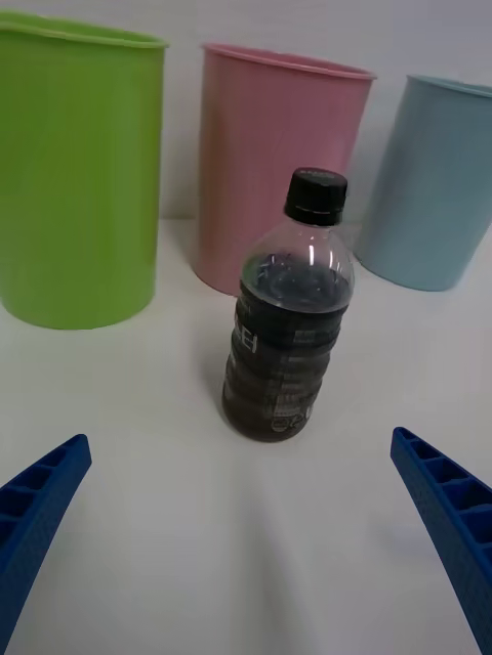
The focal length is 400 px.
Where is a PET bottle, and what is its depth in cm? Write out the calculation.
Position in the image: (290, 321)
Edge pixels: (239, 287), (340, 322)
Apparent size = sqrt((340 - 239)^2 + (322 - 287)^2) = 107 px
True size: about 6.3 cm
Depth = focal length * true size / apparent size = 400 * 6.3 / 107 = 23.6 cm
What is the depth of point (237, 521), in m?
0.236
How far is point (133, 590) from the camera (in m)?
0.200
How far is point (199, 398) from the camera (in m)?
0.316
